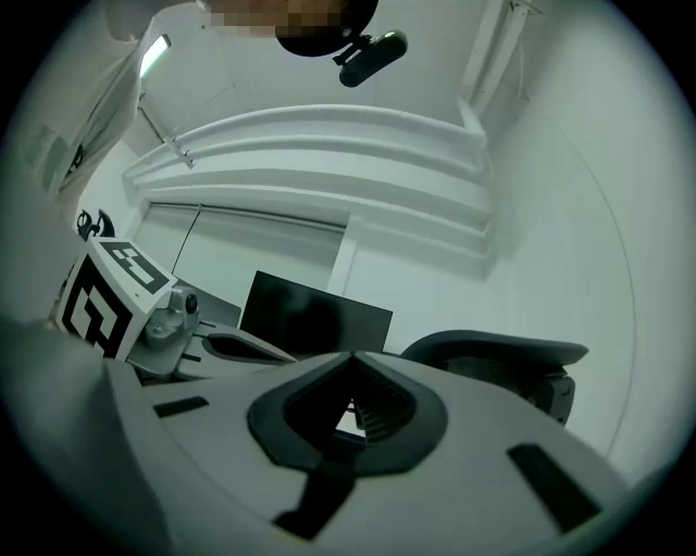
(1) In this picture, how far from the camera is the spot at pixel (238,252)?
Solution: around 118.7 cm
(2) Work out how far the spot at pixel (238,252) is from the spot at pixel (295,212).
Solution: around 57.7 cm
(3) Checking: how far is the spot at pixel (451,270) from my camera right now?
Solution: around 97.6 cm
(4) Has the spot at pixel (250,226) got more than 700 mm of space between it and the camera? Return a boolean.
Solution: true
